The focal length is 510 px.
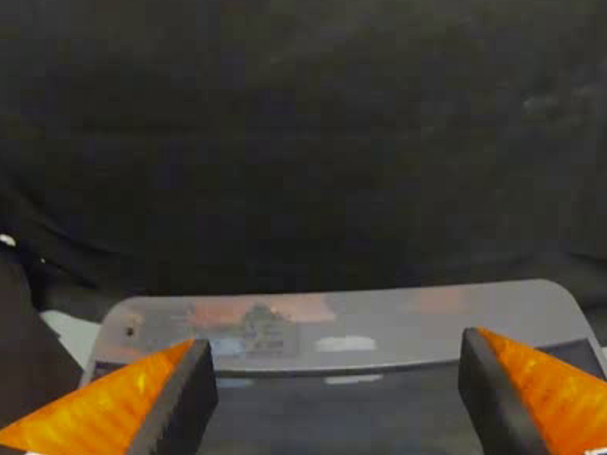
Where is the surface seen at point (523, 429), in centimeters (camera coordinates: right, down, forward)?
(4.7, 5.4, 9.9)

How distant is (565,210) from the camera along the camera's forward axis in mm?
861

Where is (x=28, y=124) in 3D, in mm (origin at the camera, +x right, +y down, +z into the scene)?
(-521, -201, 851)

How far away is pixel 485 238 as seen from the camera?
92.6 cm

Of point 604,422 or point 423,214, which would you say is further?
point 423,214

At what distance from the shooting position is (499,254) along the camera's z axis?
959 millimetres

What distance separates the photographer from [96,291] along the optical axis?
1338 mm

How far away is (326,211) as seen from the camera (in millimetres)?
906

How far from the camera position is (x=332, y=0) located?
1.948 feet

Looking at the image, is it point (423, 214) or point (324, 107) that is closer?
point (324, 107)

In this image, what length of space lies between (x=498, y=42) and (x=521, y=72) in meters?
0.067

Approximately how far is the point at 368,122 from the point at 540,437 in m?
0.690

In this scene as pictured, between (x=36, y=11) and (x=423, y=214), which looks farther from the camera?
(x=423, y=214)

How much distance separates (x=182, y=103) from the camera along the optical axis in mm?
759

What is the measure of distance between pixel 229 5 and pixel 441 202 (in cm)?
50.8

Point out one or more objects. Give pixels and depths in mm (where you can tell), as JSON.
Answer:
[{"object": "black cloth wall", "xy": [337, 80], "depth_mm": 689}, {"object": "grey back panel", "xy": [337, 329]}]

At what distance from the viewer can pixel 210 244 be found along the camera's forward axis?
1032 millimetres

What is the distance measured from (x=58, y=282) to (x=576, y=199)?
1350 mm
